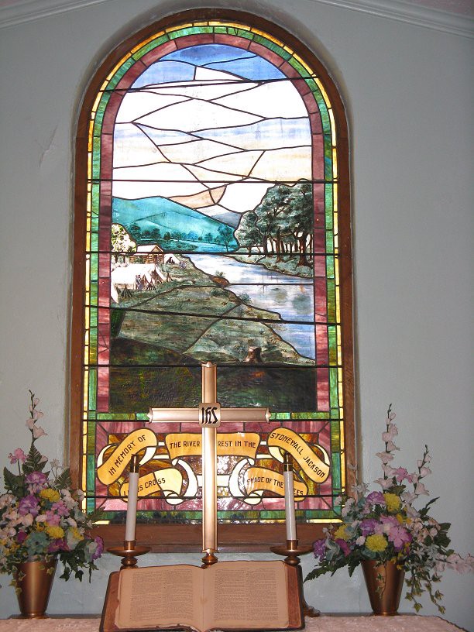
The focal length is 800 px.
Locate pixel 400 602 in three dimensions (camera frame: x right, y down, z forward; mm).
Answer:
(766, 1345, 3766)

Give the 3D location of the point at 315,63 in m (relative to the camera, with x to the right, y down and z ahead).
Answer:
(0.45, -1.44, 4.55)

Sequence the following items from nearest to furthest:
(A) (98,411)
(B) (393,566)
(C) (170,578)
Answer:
(C) (170,578) < (B) (393,566) < (A) (98,411)

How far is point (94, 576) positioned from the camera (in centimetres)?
381

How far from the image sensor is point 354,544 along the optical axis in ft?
11.3

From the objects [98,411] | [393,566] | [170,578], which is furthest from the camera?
[98,411]

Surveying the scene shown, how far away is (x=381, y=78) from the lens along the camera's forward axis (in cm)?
440

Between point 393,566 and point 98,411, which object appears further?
point 98,411

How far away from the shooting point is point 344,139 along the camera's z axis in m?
4.44

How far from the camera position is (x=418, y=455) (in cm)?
394

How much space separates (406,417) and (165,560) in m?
1.36

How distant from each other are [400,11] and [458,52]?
39cm

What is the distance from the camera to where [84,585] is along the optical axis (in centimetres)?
381

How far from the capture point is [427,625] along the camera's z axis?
2902mm

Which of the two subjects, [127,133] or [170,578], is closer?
[170,578]

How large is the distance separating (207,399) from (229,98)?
1941mm

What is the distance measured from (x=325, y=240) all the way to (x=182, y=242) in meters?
0.77

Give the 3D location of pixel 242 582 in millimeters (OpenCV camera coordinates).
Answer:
(21, 951, 2855)

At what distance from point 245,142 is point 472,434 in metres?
1.98

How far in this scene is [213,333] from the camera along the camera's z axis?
421 cm

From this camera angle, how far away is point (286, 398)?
162 inches

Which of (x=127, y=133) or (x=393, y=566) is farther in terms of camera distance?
(x=127, y=133)

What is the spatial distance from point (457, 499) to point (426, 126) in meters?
1.96
